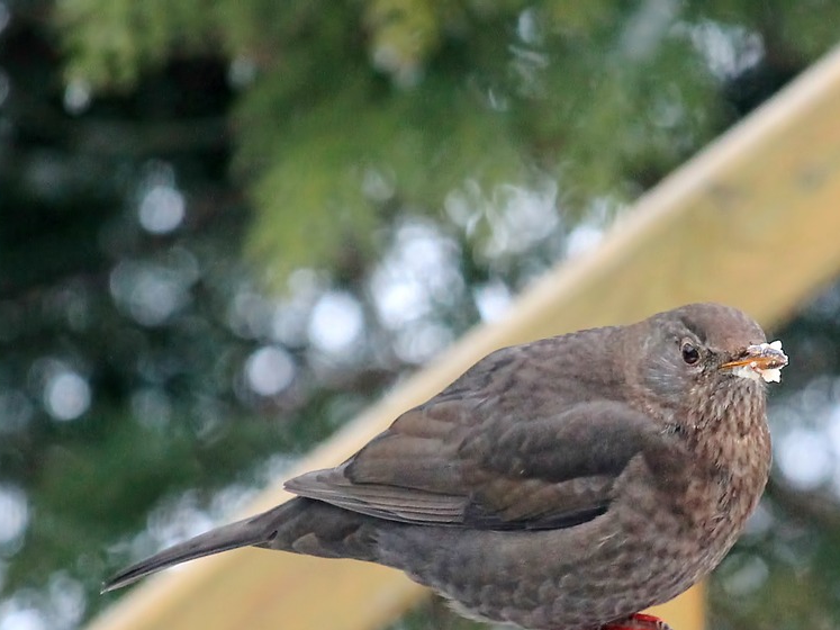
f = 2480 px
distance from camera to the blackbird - 813 millimeters
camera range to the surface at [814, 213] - 1208 millimeters
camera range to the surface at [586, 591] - 803 millimeters
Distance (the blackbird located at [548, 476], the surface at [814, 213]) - 444 millimeters
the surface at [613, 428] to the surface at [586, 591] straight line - 54 millimeters
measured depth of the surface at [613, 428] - 804 millimeters
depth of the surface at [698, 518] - 795 millimeters
